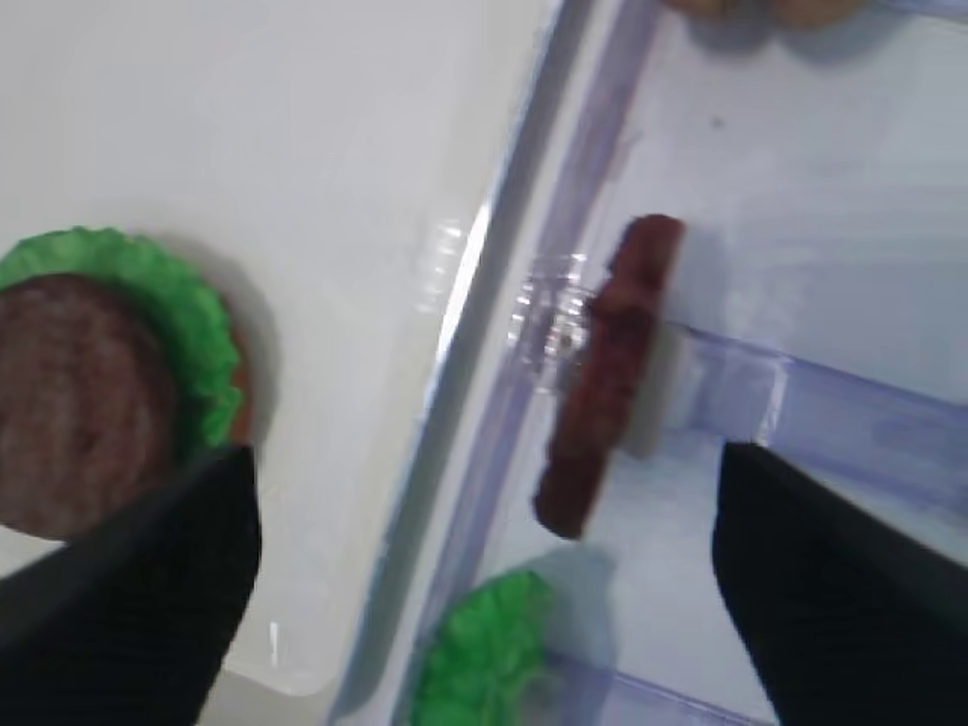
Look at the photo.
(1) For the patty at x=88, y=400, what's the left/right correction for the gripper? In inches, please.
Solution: left by 5.2 inches
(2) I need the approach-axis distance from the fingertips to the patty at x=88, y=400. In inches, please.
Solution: 4.6 inches
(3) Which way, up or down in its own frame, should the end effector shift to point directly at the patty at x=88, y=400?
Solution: down
